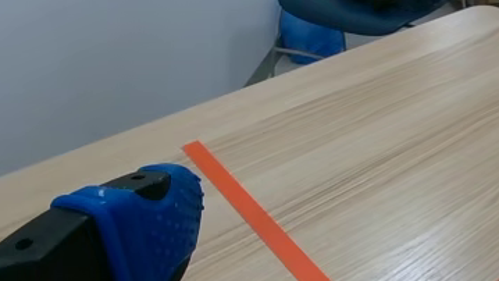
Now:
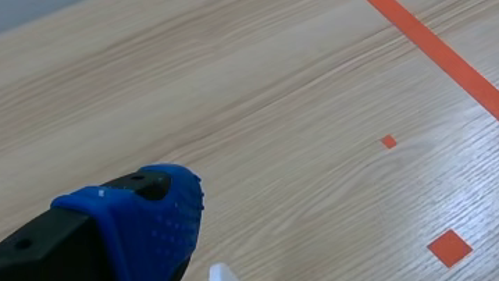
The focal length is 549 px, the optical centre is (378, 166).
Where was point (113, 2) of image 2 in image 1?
out of view
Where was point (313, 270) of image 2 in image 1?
out of view
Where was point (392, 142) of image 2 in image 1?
out of view
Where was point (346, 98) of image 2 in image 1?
out of view
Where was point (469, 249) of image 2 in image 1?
out of view
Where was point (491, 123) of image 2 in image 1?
out of view
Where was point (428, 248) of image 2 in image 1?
out of view
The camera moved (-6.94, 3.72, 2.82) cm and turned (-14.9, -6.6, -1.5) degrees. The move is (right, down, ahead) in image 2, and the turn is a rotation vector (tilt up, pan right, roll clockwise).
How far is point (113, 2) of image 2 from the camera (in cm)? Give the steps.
Match in image 1: out of view, so can't triangulate
Depth by eye ≈ 47.0 cm
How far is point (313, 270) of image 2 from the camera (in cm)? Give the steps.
Match in image 1: out of view, so can't triangulate
Depth by eye ≈ 31.8 cm
